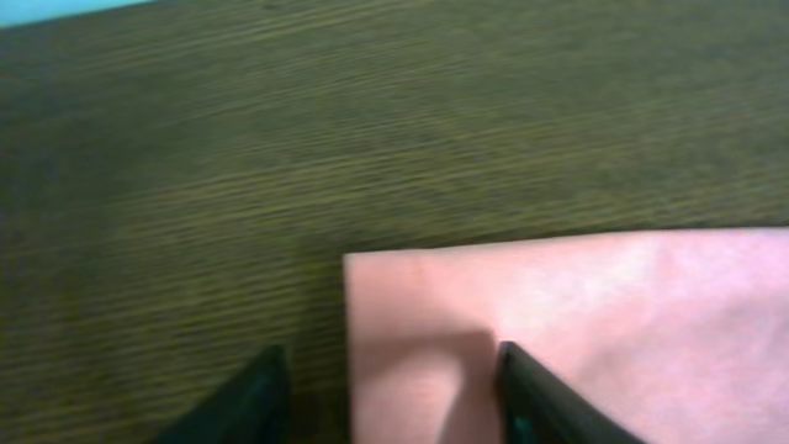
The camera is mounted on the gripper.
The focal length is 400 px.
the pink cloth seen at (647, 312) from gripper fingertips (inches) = 2.7
